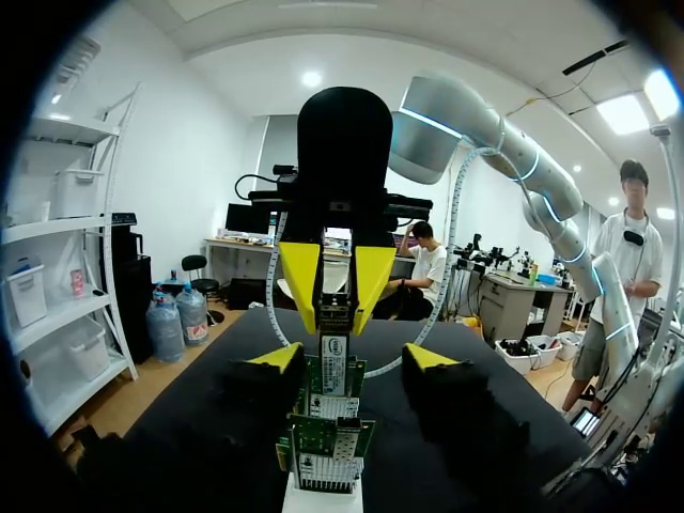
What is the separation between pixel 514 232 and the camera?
2806 mm

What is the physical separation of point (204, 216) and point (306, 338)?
2385mm

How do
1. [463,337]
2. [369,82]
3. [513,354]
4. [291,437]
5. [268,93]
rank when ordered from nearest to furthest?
[291,437], [463,337], [513,354], [369,82], [268,93]

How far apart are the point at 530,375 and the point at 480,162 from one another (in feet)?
9.42

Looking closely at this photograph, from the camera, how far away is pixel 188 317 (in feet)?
4.24

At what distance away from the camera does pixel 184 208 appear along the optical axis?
176.2 centimetres

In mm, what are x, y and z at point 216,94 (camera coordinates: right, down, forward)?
(-1572, -1929, 1697)

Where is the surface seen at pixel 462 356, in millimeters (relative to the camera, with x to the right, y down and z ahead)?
(267, 231, 466)

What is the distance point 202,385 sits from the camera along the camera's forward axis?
0.27 m

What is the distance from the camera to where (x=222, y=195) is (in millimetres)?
2461

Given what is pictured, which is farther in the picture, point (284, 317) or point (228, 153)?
point (228, 153)

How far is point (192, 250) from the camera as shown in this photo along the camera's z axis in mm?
1990

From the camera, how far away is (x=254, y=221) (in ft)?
8.52

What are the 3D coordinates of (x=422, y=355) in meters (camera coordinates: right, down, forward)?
(0.032, 0.043, 0.093)

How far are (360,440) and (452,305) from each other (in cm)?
265.3

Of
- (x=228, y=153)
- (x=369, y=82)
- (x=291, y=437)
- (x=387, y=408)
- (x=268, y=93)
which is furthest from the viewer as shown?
(x=228, y=153)

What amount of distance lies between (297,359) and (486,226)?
343.7 cm

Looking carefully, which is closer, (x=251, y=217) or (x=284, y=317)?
(x=284, y=317)

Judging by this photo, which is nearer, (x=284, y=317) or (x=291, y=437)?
(x=291, y=437)

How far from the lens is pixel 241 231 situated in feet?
8.43

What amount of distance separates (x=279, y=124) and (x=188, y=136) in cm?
153.9

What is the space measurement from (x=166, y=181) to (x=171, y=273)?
847 mm

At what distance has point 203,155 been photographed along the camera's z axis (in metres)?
1.89
